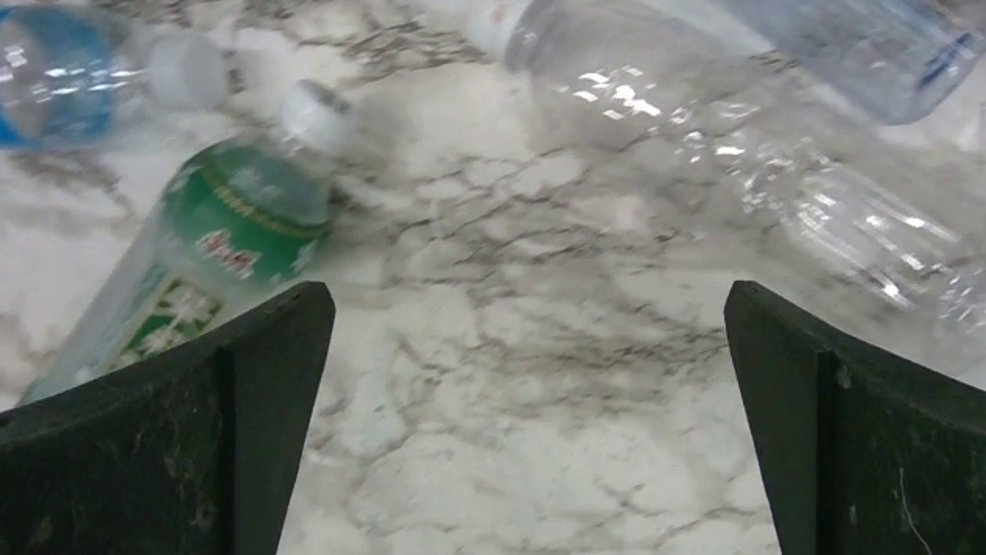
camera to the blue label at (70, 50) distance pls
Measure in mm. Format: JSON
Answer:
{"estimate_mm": 297}
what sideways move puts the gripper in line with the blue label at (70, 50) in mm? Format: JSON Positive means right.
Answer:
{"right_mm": -207}
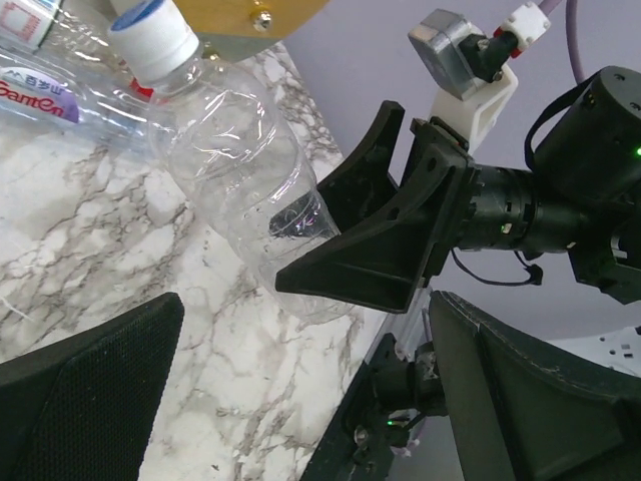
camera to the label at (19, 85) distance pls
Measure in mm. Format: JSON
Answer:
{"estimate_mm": 310}
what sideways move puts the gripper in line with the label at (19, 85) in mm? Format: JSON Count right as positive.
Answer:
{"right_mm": -211}
